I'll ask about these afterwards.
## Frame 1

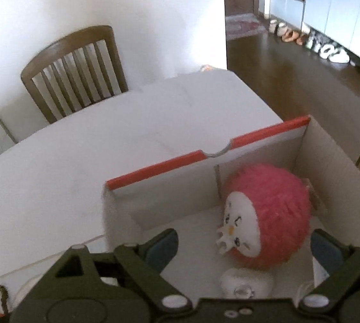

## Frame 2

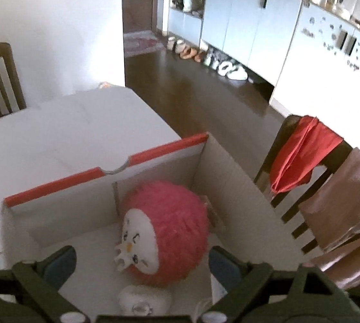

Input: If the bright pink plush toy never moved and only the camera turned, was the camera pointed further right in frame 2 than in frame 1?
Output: Yes
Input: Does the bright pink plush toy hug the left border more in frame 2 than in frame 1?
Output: Yes
